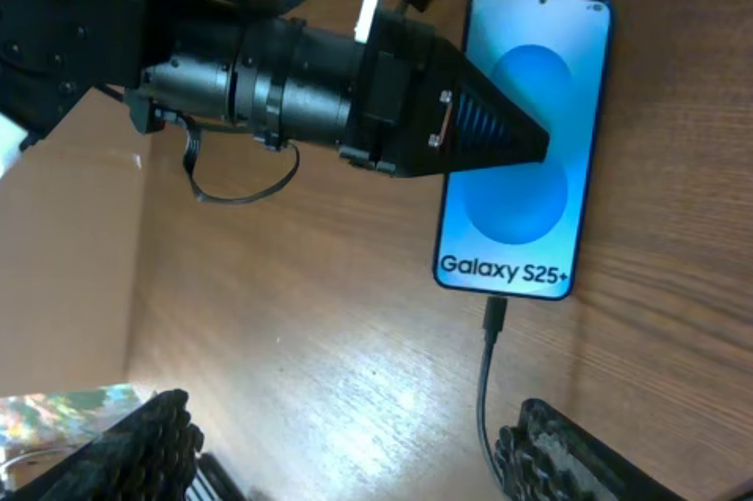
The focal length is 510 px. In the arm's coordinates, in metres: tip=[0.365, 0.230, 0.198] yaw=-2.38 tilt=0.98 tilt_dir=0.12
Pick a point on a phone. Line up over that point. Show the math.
Phone: pixel (536, 32)
Spot straight below the gripper: (710, 341)
Offset right in the image: about -0.062 m
Offset up in the image: about 0.158 m
Image right, in the arm's axes = (cos(yaw), sin(yaw)) = (cos(-2.38), sin(-2.38)) = (-0.724, -0.690)
Image up, in the arm's axes = (-sin(yaw), cos(yaw)) = (0.690, -0.724)
Move = offset right * image right + offset up * image up = -0.062 * (-0.724, -0.690) + 0.158 * (0.690, -0.724) = (0.154, -0.072) m
Goal = tip + move = (0.365, 0.230) + (0.154, -0.072) = (0.519, 0.158) m
Length of the move = sqrt(0.154^2 + (-0.072)^2) = 0.170 m
Lined up to begin with (within 0.02 m)? 0.170 >= 0.02, so no
